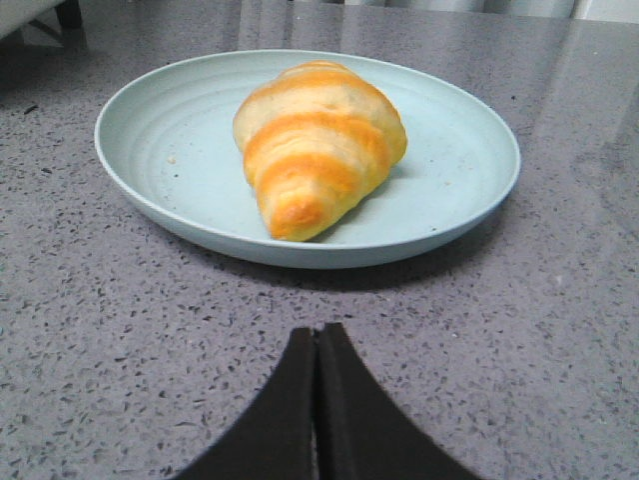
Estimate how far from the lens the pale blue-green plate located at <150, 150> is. 0.251 meters.
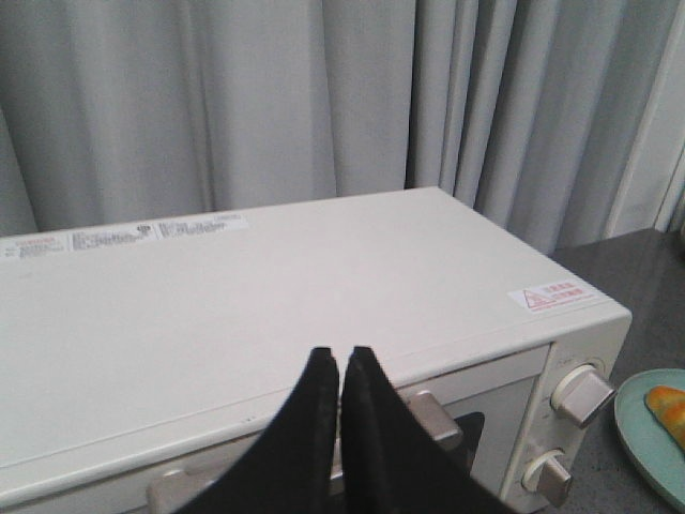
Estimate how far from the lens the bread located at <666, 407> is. 0.497 meters.
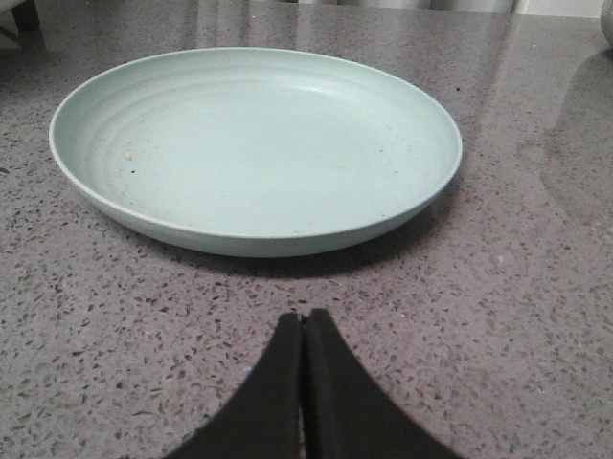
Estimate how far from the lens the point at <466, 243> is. 0.216 meters.
